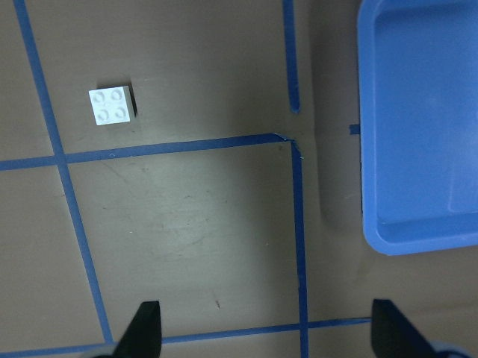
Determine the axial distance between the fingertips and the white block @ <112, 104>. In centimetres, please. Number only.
17.3
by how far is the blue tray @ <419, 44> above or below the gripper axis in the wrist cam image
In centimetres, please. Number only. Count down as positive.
-16.7
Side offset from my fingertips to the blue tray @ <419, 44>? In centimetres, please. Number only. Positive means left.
-15.7
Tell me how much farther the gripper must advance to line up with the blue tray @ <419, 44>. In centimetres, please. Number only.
19.2
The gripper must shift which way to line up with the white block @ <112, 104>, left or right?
left
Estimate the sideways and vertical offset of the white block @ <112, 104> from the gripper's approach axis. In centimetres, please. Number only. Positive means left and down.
(13.3, -10.9)
